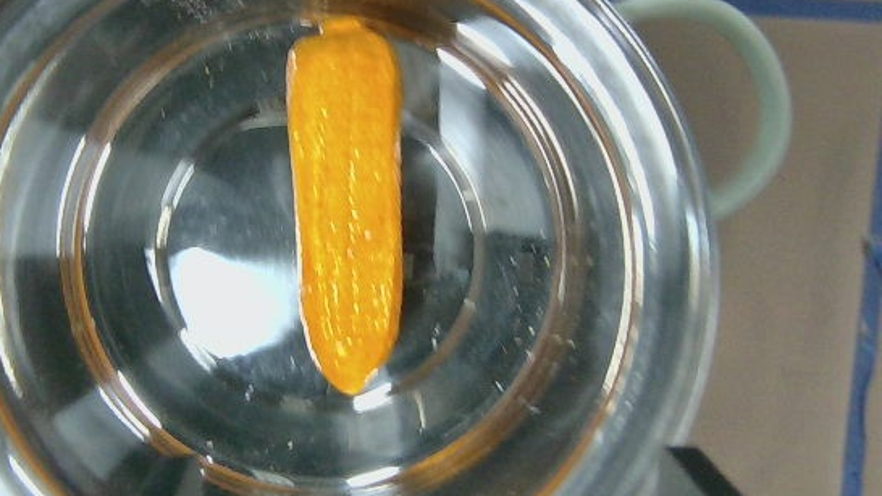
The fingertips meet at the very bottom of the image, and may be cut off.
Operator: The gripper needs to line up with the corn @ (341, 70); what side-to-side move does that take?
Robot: 2.2cm left
